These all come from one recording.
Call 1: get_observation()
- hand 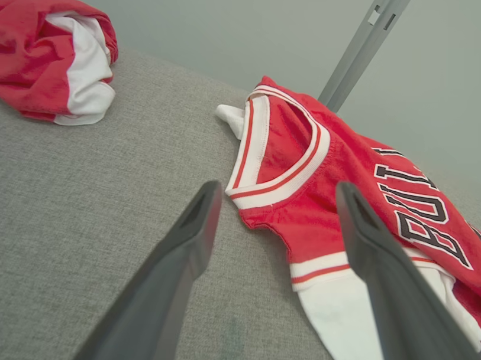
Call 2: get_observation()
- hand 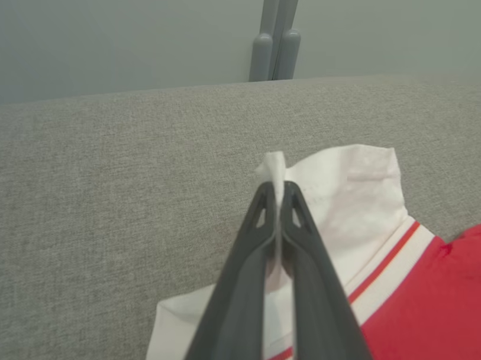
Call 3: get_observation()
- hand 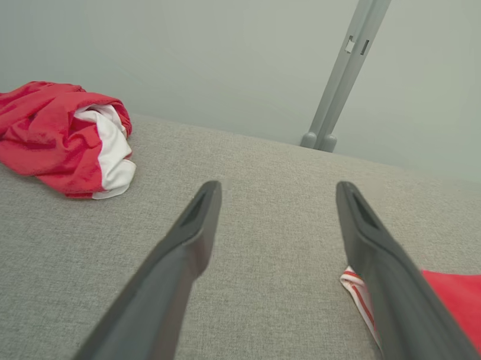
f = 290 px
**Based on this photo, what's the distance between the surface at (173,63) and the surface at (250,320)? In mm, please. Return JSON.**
{"estimate_mm": 560}

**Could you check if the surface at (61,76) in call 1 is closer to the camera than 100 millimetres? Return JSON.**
{"estimate": false}

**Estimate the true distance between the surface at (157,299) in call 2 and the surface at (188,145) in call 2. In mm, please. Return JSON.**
{"estimate_mm": 89}

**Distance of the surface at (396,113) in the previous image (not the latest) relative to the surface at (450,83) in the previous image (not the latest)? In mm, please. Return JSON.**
{"estimate_mm": 113}

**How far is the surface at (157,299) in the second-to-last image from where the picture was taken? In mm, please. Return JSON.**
{"estimate_mm": 131}

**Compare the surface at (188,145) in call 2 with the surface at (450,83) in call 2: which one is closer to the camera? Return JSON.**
{"estimate": "surface at (188,145) in call 2"}

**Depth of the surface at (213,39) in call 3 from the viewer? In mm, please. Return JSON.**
{"estimate_mm": 595}

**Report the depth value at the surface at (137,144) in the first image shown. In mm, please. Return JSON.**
{"estimate_mm": 224}

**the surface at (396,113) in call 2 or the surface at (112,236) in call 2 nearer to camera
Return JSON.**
{"estimate": "surface at (112,236) in call 2"}

